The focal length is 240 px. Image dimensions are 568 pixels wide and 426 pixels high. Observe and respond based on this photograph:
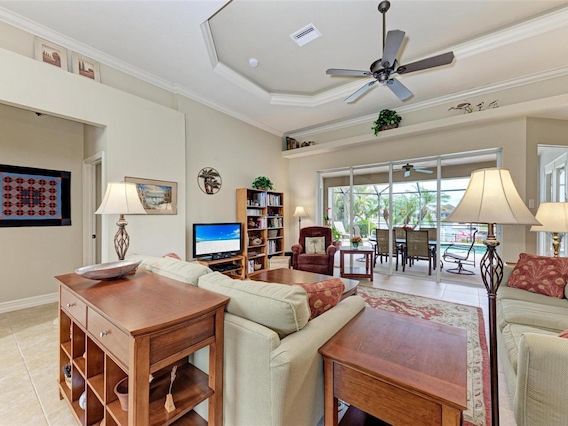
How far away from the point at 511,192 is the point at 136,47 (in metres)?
3.98

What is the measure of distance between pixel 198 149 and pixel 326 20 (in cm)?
274

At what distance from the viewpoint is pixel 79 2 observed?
2.40 metres

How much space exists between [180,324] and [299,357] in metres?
0.53

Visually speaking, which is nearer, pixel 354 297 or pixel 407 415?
pixel 407 415

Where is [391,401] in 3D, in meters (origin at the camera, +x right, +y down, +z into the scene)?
(0.44, 0.77, 0.97)

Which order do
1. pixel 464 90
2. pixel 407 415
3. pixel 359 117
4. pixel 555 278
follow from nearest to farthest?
1. pixel 407 415
2. pixel 555 278
3. pixel 464 90
4. pixel 359 117

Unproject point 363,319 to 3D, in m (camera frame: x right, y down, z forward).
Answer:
(0.50, 0.66, 1.48)

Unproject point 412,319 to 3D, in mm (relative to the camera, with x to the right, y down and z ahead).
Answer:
(800, 658, 1456)

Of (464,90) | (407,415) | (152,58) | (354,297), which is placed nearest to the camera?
(407,415)

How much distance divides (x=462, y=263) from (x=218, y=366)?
5677 millimetres

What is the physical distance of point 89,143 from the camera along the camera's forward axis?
3.74 metres

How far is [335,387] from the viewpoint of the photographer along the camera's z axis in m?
1.14

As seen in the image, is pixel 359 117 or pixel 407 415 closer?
pixel 407 415

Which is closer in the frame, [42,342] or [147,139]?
[42,342]

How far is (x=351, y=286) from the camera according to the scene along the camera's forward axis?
2779 mm

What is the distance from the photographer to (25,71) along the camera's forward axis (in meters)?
2.54

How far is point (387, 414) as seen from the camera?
985 millimetres

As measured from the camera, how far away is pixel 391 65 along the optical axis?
2.50 m

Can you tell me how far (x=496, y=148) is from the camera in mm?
3764

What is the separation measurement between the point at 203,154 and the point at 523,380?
14.9 ft

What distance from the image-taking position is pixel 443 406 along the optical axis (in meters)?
0.84

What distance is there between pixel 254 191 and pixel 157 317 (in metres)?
4.17
